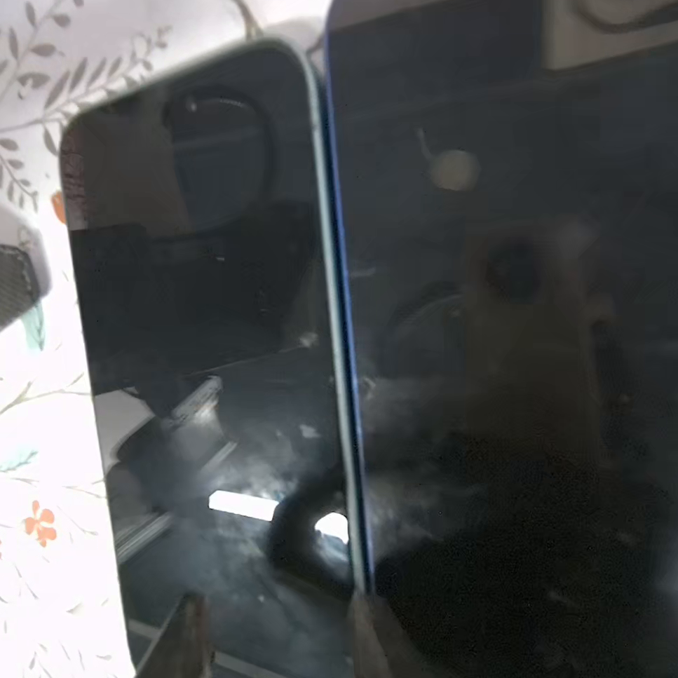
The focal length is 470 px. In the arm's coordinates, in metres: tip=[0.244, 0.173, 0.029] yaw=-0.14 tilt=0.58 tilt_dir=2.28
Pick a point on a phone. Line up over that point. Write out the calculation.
Phone: pixel (199, 226)
Going straight down, the gripper lands at: (309, 589)
Gap right in the picture ≈ -0.027 m
Gap up in the picture ≈ 0.076 m
Picture right, in the arm's axes = (cos(yaw), sin(yaw)) = (cos(-0.14), sin(-0.14)) = (0.990, -0.140)
Picture up, in the arm's axes = (-sin(yaw), cos(yaw)) = (0.140, 0.990)
Move = gap right * picture right + gap up * picture up = -0.027 * (0.990, -0.140) + 0.076 * (0.140, 0.990) = (-0.016, 0.079) m
Target = tip + move = (0.244, 0.173) + (-0.016, 0.079) = (0.228, 0.252) m
Distance to move = sqrt((-0.016)^2 + 0.079^2) = 0.081 m
Already lined up (within 0.02 m)? 0.081 >= 0.02, so no
